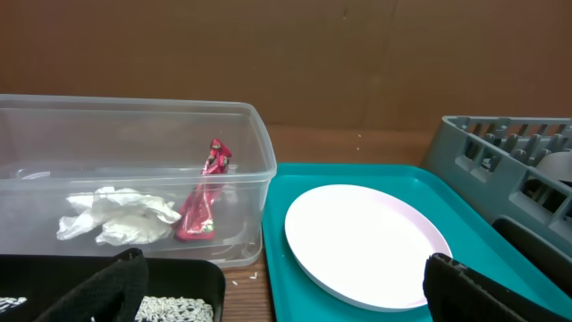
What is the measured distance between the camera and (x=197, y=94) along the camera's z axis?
1.890 ft

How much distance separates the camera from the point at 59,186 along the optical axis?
8.53 inches

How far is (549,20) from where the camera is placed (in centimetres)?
60.8

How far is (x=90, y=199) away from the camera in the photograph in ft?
0.83

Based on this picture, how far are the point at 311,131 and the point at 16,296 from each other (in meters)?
0.50

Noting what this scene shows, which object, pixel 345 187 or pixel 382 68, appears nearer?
pixel 345 187

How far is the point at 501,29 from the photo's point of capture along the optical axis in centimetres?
60.3

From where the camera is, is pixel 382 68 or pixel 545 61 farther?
pixel 545 61

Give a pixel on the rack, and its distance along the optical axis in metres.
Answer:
(500, 161), 0.388 metres

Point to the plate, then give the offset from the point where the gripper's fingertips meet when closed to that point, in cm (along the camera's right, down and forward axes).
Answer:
(367, 241), offset (9.5, 5.9, 24.3)

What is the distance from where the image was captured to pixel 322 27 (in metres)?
0.55

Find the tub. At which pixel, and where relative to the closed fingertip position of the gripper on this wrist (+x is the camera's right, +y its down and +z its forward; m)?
(259, 180), offset (-0.023, -0.017, 0.164)

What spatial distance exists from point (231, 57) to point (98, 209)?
37.7cm

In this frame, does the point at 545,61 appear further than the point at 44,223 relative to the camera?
Yes

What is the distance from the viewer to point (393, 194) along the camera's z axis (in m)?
0.44

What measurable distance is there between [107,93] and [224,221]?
42.8 centimetres

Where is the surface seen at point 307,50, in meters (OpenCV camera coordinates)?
(0.039, -0.216, 0.563)

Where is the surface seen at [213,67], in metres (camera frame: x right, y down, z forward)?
(-0.141, -0.180, 0.554)

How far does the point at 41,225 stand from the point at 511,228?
0.52 meters

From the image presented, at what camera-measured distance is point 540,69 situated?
0.66 metres
